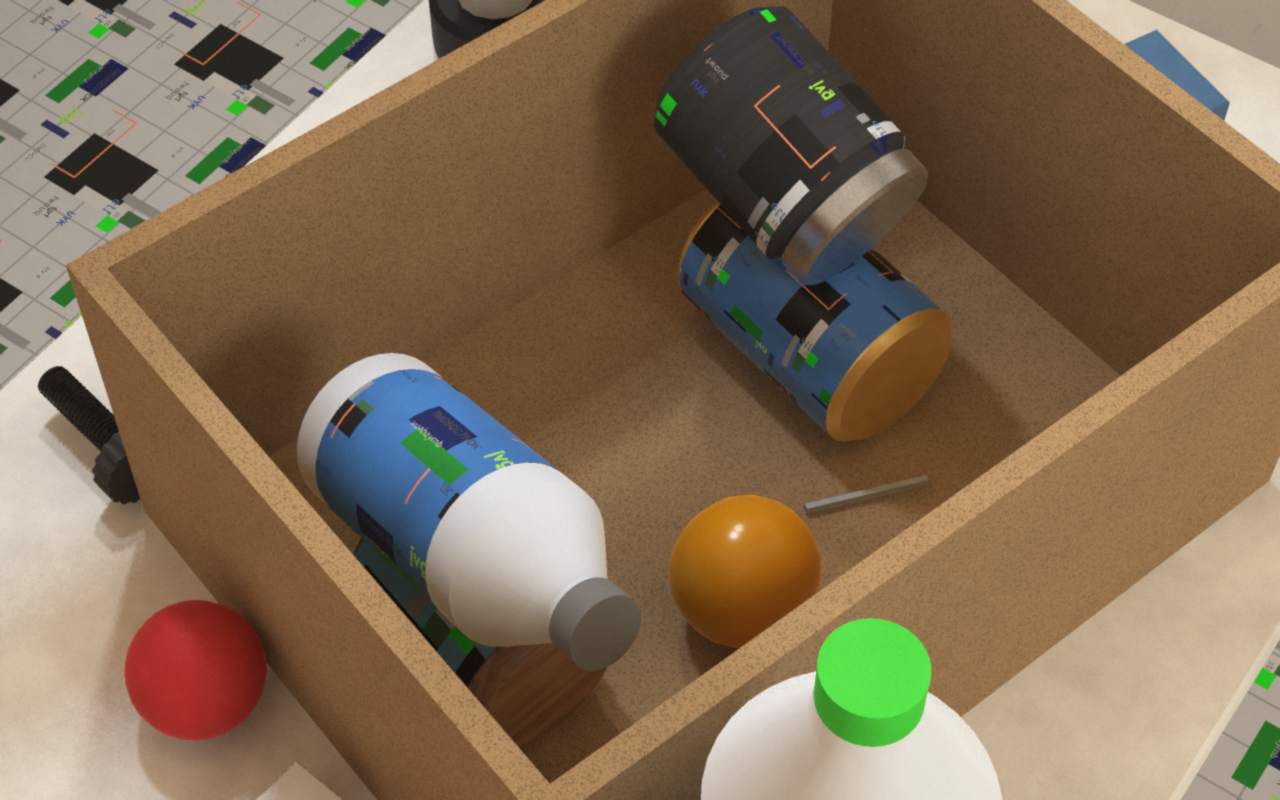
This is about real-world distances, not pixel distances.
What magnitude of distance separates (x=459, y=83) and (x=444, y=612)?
0.773 ft

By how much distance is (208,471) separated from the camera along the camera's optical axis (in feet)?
2.769

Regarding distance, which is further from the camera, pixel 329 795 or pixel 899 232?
pixel 899 232

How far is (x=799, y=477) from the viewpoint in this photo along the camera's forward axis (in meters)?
1.002

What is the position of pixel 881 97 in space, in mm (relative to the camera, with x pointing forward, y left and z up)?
(1076, -115, 145)

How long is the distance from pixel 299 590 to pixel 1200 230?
0.398 m

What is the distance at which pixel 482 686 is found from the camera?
872 mm

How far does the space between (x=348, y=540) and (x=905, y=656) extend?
17.11 inches

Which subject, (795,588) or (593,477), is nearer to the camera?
(795,588)

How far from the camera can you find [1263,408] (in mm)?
928

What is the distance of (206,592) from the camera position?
0.970m

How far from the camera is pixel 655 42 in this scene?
3.261 ft

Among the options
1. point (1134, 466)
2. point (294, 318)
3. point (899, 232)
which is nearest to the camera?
point (1134, 466)

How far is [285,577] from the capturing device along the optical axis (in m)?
0.832

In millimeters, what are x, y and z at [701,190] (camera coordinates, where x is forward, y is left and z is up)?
(1101, -30, 102)

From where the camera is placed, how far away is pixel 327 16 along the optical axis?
2.284 m

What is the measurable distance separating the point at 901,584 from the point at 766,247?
204 mm

